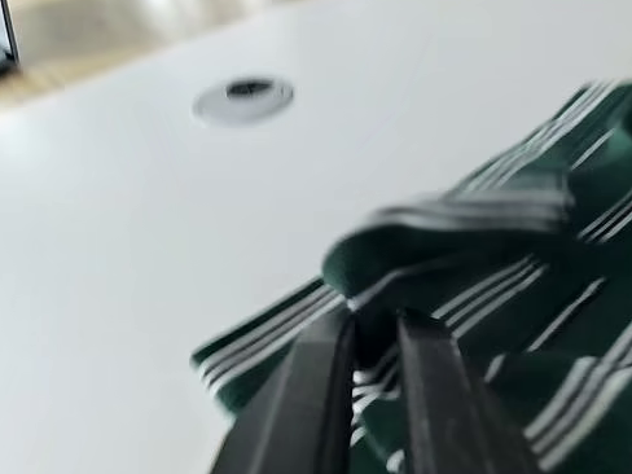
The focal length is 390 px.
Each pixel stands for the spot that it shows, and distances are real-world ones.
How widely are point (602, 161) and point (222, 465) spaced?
18.4 cm

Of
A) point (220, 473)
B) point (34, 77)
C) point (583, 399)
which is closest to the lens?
point (220, 473)

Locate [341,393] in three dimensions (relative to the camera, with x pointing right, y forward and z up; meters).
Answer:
(0.004, 0.065, -0.027)

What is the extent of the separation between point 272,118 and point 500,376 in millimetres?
202

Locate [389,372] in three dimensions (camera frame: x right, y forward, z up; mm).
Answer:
(19, 98, -36)

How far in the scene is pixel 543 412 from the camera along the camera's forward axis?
10.0 centimetres

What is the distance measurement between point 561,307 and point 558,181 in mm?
60

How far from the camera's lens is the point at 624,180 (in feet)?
0.501

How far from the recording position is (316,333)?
0.080m

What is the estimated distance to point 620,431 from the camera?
0.092 m

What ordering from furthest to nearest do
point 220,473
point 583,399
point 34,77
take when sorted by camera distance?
point 34,77 > point 583,399 > point 220,473

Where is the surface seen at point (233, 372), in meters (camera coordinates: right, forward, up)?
(-0.027, 0.128, -0.044)

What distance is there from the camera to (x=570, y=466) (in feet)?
0.296

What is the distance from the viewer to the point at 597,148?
167 millimetres

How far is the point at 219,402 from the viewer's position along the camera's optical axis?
0.128 m

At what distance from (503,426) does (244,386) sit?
8.8 cm

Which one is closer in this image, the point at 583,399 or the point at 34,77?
the point at 583,399

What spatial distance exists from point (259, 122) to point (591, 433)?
22.7 centimetres

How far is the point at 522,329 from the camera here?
0.384ft

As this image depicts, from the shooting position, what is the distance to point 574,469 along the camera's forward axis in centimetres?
9.0
